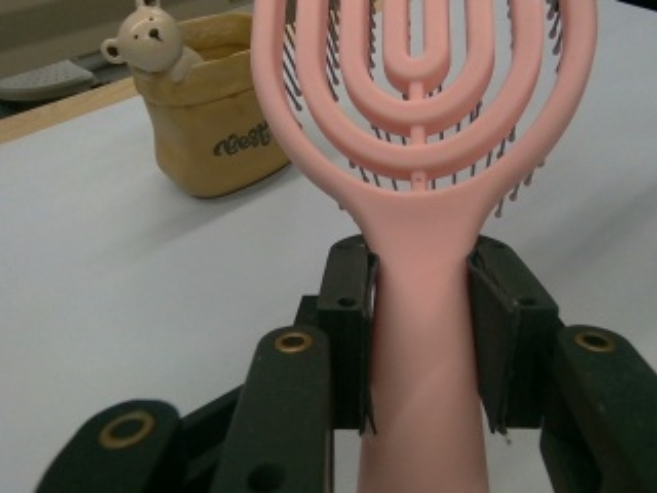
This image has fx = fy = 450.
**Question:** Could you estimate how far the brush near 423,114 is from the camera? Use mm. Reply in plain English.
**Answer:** Relative to the camera, the brush near 423,114 sits at a depth of 81 mm.

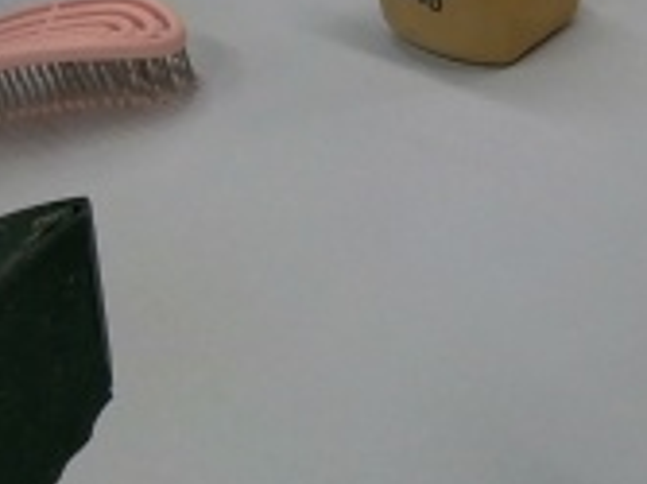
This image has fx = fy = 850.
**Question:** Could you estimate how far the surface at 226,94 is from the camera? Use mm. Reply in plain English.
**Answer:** Relative to the camera, the surface at 226,94 sits at a depth of 353 mm.

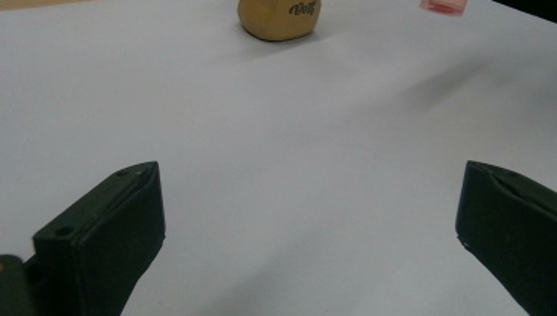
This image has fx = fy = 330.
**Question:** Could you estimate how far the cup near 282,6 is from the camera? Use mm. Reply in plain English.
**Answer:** Relative to the camera, the cup near 282,6 sits at a depth of 300 mm.

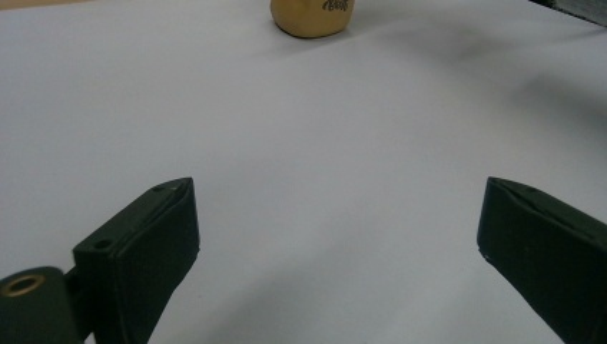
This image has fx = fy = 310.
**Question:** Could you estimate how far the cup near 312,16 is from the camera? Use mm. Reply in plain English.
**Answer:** Relative to the camera, the cup near 312,16 sits at a depth of 293 mm.

